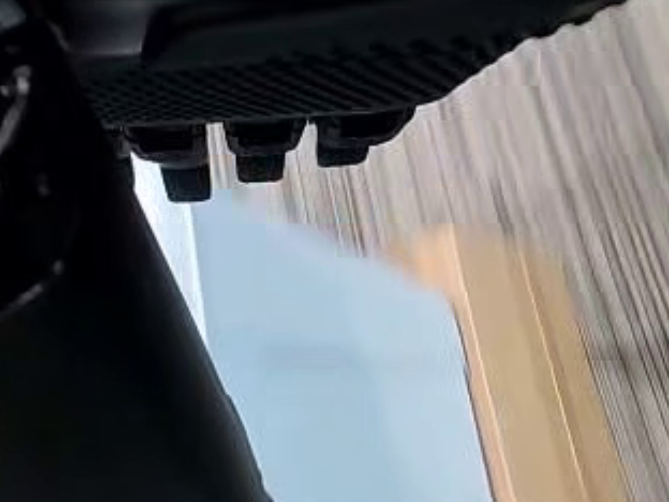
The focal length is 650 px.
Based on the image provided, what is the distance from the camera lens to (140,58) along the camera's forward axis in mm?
67

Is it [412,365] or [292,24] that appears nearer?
[292,24]

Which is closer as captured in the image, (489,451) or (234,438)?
(234,438)

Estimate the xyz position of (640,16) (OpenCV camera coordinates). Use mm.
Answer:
(278, -215, 730)

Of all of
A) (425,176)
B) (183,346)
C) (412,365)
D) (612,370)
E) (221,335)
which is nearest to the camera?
(183,346)

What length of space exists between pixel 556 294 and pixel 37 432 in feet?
2.202

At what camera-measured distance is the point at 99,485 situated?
58mm

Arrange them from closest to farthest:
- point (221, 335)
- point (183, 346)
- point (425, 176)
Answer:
point (183, 346) < point (221, 335) < point (425, 176)

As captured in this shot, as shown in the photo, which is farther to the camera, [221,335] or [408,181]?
[408,181]

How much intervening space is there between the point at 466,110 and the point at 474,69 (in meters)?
0.780

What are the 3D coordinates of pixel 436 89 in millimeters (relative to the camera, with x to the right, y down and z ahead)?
(11, -19, 87)

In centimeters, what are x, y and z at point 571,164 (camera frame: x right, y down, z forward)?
(22.8, -8.1, 73.5)

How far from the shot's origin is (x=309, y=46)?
0.070 m

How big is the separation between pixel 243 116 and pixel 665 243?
638mm

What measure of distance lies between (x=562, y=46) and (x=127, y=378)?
0.790 meters

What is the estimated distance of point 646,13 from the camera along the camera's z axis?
72.6 cm

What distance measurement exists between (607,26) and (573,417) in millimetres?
394

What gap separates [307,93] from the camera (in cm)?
8.4

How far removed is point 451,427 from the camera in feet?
1.563

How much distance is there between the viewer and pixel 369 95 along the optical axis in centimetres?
8.6

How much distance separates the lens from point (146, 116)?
90 millimetres

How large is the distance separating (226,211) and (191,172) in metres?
0.231

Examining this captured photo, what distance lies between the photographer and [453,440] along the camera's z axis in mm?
471
